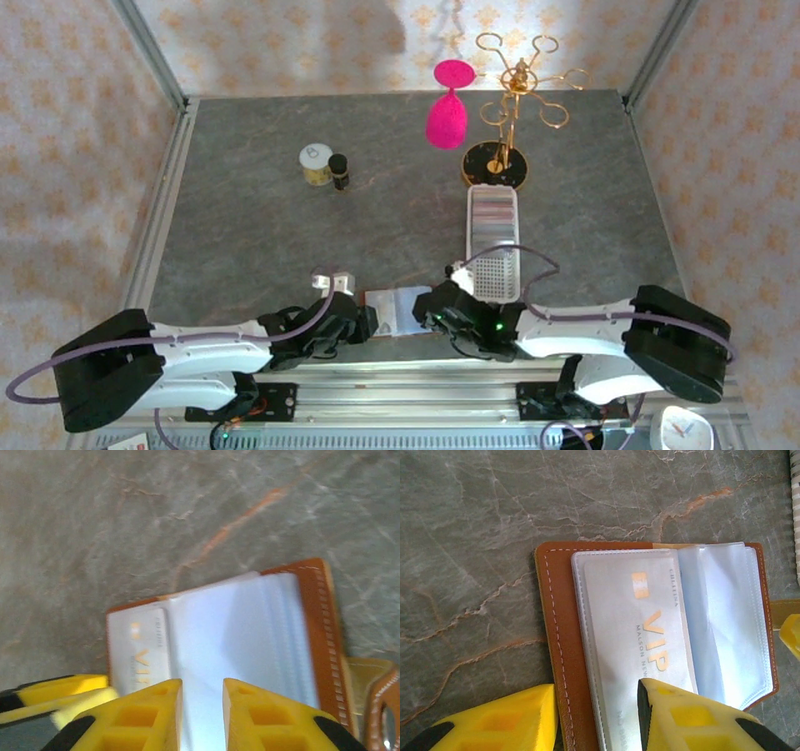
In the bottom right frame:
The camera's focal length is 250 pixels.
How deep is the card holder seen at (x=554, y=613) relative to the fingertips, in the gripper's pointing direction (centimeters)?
Around 1.0 cm
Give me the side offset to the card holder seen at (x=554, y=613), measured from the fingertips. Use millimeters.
Left: 17 mm
